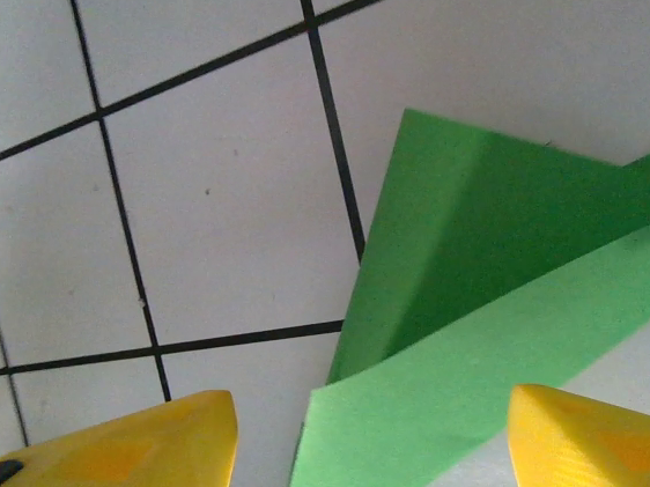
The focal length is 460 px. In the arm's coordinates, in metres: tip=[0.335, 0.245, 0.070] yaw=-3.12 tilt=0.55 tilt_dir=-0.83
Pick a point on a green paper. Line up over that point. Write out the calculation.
Green paper: at (519, 256)
Spot straight below the gripper: (432, 344)
Gap right in the picture ≈ 0.026 m
Gap up in the picture ≈ 0.027 m
Picture right, in the arm's axes = (cos(yaw), sin(yaw)) = (cos(-3.12), sin(-3.12)) = (-1.000, -0.022)
Picture up, in the arm's axes = (-sin(yaw), cos(yaw)) = (0.022, -1.000)
Move = gap right * picture right + gap up * picture up = 0.026 * (-1.000, -0.022) + 0.027 * (0.022, -1.000) = (-0.025, -0.028) m
Goal = tip + move = (0.335, 0.245) + (-0.025, -0.028) = (0.310, 0.217) m
Distance to move = sqrt((-0.025)^2 + (-0.028)^2) = 0.038 m
Lined up before moving (within 0.02 m)? 0.038 >= 0.02, so no
